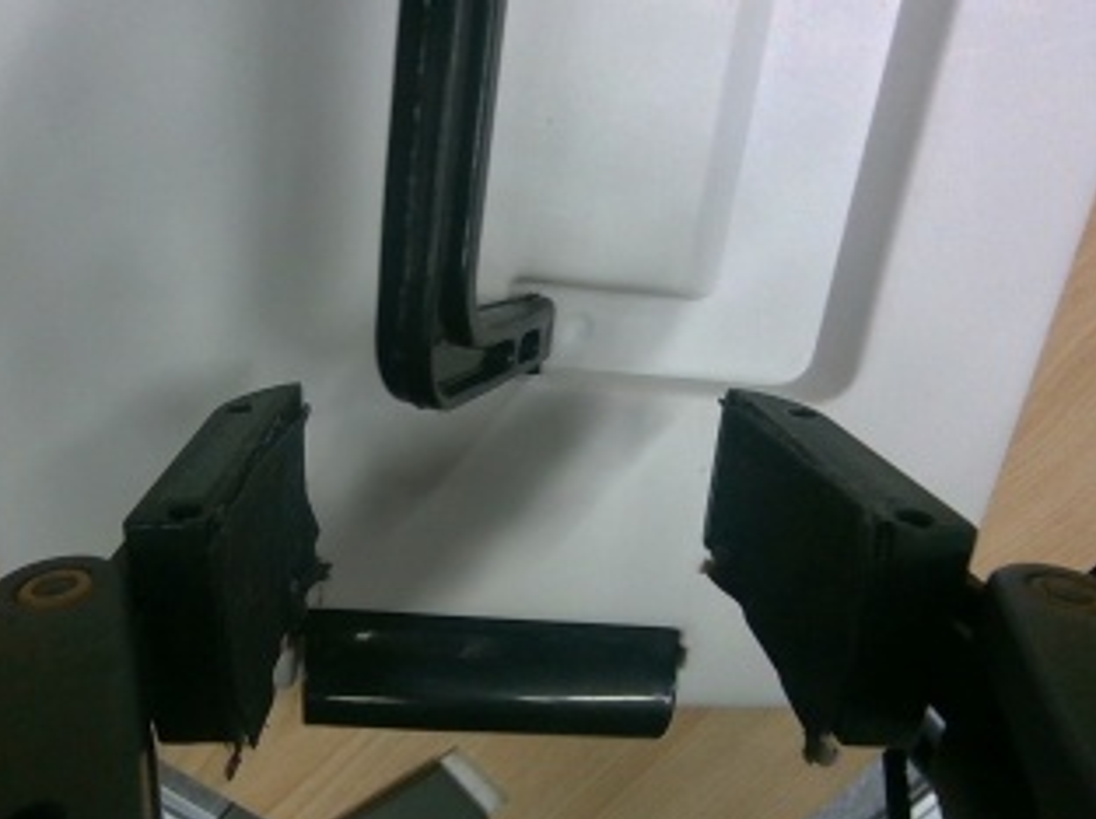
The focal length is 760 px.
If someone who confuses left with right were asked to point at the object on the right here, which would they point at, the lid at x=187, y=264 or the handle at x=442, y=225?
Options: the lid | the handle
the lid

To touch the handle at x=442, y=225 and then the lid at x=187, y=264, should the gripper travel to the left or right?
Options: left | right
left

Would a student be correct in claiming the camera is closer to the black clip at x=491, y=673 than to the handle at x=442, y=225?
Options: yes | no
no

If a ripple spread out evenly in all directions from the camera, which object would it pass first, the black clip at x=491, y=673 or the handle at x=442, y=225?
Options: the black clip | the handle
the handle

